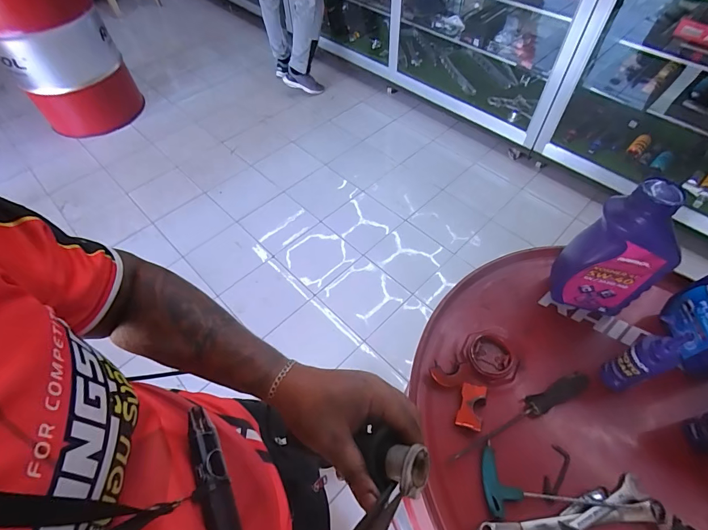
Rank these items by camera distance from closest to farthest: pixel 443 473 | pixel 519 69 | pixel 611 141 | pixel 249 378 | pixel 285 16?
1. pixel 249 378
2. pixel 443 473
3. pixel 611 141
4. pixel 519 69
5. pixel 285 16

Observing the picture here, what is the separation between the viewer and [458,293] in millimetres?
598

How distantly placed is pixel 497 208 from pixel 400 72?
3.317 ft

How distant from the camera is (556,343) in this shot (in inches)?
22.43

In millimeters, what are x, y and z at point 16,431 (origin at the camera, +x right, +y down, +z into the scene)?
(-169, 83, 192)

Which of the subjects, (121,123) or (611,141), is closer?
(611,141)

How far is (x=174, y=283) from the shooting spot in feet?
1.292

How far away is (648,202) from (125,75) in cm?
271.5

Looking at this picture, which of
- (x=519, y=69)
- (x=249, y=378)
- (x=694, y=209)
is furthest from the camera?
(x=519, y=69)

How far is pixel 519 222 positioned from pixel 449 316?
5.616 feet

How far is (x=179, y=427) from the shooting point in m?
0.354

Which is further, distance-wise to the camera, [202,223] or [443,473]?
[202,223]

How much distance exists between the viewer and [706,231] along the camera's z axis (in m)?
1.523

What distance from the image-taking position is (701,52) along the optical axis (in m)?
1.402

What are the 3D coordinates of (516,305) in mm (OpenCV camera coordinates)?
(264, 66, 595)

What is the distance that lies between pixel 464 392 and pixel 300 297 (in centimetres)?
130.6

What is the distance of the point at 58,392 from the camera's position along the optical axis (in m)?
0.217

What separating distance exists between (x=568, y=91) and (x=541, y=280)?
4.575ft

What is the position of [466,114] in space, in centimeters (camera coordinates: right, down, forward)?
(65.1, -87.6, 210.0)

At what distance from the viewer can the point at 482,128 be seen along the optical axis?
208.2 centimetres

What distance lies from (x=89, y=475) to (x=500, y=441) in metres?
0.447

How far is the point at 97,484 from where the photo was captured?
218mm

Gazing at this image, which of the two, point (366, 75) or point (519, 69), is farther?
point (366, 75)
